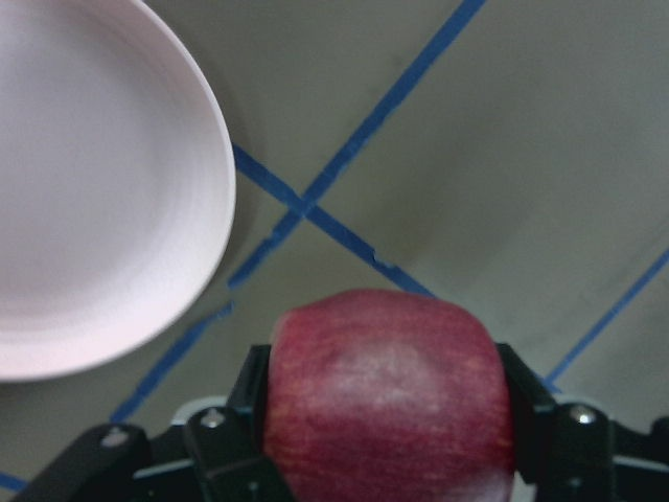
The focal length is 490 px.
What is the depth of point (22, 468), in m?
0.29
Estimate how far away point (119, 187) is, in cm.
23.9
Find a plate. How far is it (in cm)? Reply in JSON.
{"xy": [117, 167], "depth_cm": 23.5}
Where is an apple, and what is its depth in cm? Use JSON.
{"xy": [389, 408], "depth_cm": 11.0}
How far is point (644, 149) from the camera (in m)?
0.32
